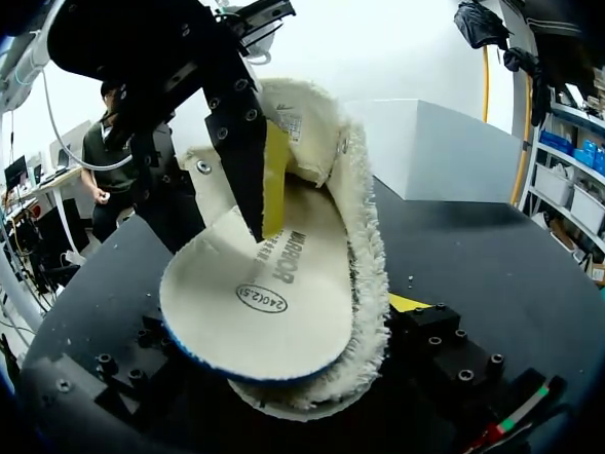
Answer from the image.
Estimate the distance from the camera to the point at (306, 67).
113.5 centimetres

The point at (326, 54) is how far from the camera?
108.2 centimetres

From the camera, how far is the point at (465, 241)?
18.5 centimetres

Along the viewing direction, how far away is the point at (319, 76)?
116.9 centimetres

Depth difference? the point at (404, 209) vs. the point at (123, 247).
8.4 centimetres

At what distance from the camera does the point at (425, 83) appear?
112.6 centimetres

